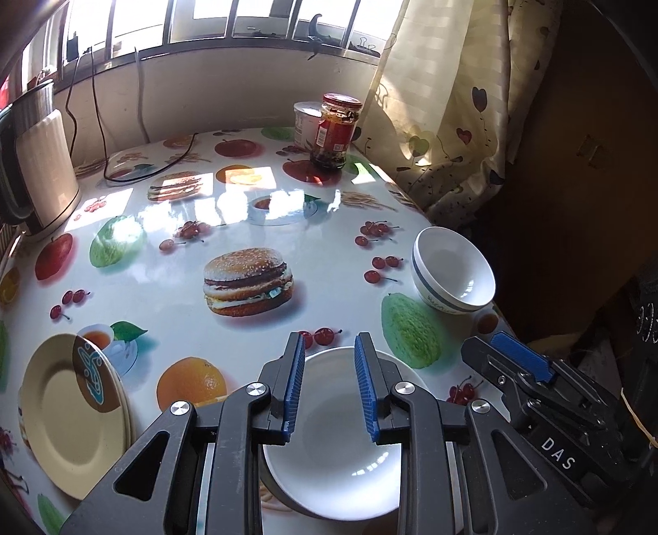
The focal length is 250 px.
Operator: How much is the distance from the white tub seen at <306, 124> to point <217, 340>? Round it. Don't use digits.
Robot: forty centimetres
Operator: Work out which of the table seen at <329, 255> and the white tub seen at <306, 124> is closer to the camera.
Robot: the table
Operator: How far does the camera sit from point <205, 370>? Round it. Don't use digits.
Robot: nineteen centimetres
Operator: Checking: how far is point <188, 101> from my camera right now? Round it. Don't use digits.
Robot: forty centimetres
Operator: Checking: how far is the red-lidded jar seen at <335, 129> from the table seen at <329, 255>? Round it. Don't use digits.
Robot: twenty-two centimetres
